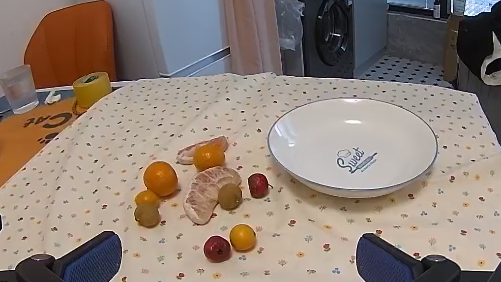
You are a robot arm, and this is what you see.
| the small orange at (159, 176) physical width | 4 cm. |
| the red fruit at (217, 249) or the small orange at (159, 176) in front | The red fruit. |
